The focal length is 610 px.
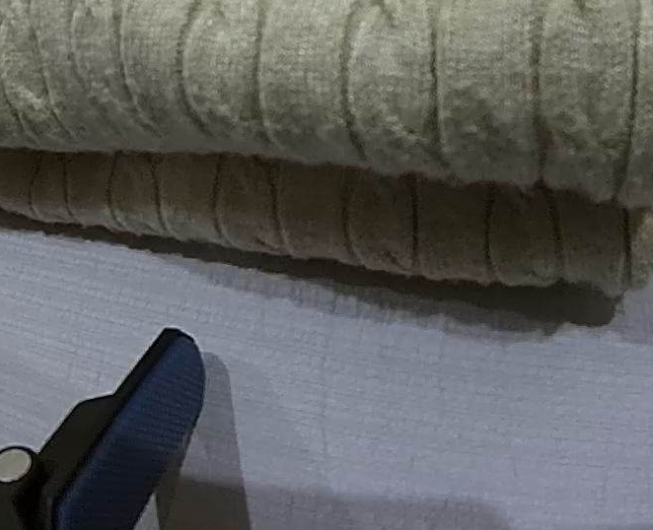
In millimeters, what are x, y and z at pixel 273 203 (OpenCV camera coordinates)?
(-10, -11, 113)

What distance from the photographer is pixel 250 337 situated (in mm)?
119

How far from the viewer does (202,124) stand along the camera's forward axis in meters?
0.092

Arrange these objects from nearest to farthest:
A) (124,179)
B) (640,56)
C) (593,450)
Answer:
(640,56)
(593,450)
(124,179)

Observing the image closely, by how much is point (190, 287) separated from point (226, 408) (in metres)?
0.027

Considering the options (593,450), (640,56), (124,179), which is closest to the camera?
(640,56)

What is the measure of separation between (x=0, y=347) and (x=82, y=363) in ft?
0.083

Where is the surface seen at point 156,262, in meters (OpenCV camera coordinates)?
(-0.038, 0.000, 0.130)

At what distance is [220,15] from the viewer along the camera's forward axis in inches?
3.27

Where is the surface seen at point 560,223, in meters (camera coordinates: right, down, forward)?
(0.039, -0.007, 0.095)

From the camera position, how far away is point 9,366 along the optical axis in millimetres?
126

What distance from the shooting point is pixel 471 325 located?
112mm

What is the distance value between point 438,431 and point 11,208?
114 millimetres

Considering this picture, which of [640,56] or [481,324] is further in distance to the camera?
[481,324]

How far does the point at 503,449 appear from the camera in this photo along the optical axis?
10.1 centimetres

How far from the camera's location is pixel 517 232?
0.323 ft

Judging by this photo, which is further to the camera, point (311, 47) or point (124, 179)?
point (124, 179)

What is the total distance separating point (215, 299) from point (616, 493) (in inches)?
3.36

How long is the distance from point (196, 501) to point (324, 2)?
3.53 inches

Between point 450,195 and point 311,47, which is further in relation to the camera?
point 450,195

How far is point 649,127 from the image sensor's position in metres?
0.065

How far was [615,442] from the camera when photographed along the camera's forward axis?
9.7 centimetres

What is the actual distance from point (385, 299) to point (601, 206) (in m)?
0.045
